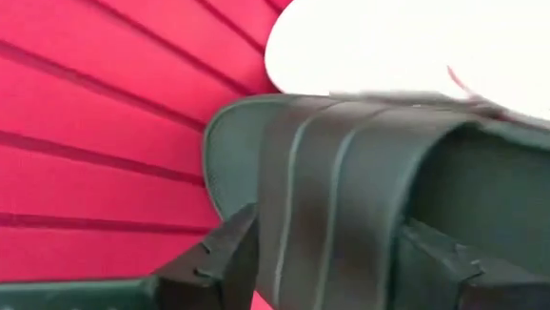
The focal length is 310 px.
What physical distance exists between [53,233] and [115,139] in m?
0.047

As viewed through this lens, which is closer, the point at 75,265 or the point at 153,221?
the point at 75,265

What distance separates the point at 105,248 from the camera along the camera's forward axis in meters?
0.149

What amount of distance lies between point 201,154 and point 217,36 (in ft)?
0.226

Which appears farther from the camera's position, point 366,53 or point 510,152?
point 366,53

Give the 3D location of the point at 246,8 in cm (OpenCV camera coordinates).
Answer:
(-1.7, -9.1, 19.2)

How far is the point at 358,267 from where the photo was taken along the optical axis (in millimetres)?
90

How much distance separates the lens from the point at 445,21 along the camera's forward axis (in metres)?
0.117

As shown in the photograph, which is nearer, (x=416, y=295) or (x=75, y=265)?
(x=416, y=295)

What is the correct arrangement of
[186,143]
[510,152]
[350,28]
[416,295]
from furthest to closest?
[186,143]
[350,28]
[510,152]
[416,295]

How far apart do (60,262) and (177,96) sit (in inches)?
3.72

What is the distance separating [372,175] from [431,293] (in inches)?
1.32

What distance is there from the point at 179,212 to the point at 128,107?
63 mm

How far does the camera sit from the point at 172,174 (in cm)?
17.2

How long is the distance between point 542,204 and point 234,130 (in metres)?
0.131

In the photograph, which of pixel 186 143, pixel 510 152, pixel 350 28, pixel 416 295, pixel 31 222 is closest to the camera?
pixel 416 295

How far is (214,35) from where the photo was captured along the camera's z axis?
0.590 ft

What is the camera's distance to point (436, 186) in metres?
0.112

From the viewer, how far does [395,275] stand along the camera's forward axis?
8.4cm

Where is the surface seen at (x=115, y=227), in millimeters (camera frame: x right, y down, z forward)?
(-78, 36, 153)

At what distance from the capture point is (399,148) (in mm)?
86

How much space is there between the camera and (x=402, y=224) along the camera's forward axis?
0.083 meters

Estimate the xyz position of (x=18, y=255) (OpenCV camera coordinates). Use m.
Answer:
(-0.103, 0.040, 0.126)
